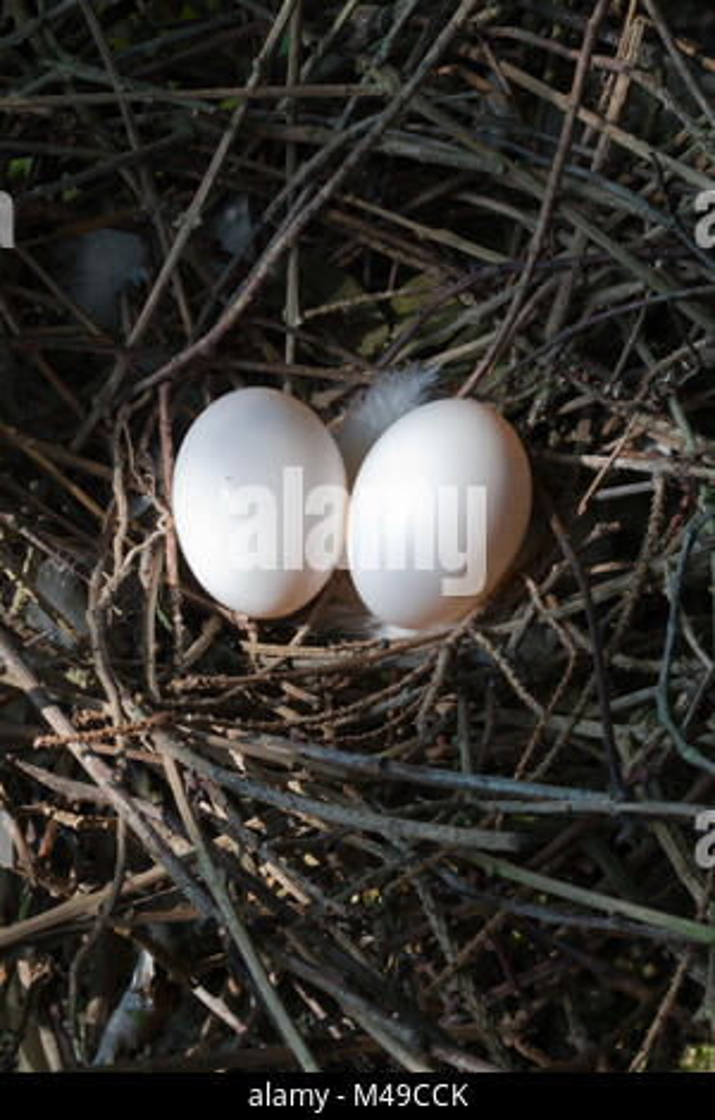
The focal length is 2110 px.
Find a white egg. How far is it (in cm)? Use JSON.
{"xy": [437, 513], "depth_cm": 35.8}
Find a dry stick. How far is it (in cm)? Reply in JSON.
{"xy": [330, 809], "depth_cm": 33.0}
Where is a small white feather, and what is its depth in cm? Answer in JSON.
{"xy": [382, 411], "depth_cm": 38.8}
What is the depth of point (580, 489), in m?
0.380
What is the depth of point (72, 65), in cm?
39.8
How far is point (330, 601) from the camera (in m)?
0.393
